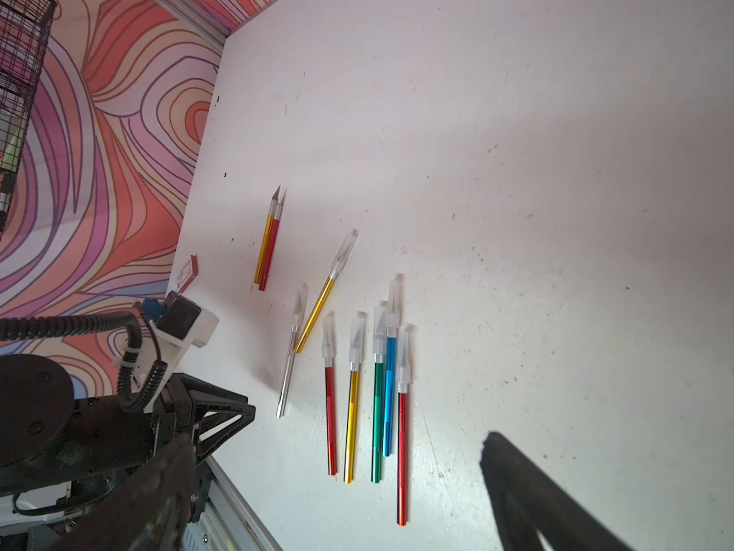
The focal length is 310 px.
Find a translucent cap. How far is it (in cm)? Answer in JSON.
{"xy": [347, 245], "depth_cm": 34.2}
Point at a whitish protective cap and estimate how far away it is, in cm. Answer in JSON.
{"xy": [329, 318], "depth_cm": 34.3}
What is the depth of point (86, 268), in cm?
62.4
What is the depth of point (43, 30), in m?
0.474
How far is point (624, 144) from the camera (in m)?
0.198
